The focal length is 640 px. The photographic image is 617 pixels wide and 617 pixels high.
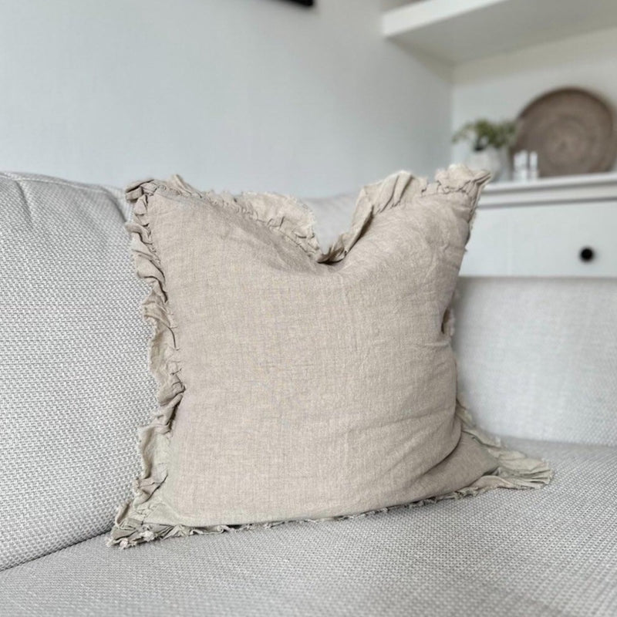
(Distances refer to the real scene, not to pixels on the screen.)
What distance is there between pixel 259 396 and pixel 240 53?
1068 millimetres

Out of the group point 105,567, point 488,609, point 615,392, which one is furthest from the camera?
point 615,392

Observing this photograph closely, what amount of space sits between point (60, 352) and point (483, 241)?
4.49 ft

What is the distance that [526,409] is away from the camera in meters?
1.02

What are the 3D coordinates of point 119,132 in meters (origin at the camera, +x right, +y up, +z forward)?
(-0.38, 0.35, 1.27)

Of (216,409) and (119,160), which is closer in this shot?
(216,409)

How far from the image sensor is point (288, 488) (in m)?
0.66

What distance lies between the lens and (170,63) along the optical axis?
1343 mm

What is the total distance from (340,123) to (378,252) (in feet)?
3.66

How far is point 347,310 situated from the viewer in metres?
0.69

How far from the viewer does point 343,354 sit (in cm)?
68

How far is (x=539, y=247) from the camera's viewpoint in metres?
1.75

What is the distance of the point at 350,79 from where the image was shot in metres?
1.80

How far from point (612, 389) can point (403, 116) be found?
1.29 m

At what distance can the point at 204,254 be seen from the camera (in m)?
0.70

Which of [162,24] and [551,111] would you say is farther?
[551,111]

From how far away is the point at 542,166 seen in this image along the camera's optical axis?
6.62 feet

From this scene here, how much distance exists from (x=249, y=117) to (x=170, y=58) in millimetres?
240

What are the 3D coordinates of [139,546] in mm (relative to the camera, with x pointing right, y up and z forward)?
(-179, -252, 678)

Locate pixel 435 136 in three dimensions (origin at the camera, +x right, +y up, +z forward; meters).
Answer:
(0.43, 0.58, 2.17)

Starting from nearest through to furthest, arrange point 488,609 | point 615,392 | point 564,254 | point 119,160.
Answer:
point 488,609, point 615,392, point 119,160, point 564,254

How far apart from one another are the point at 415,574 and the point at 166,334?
387 mm
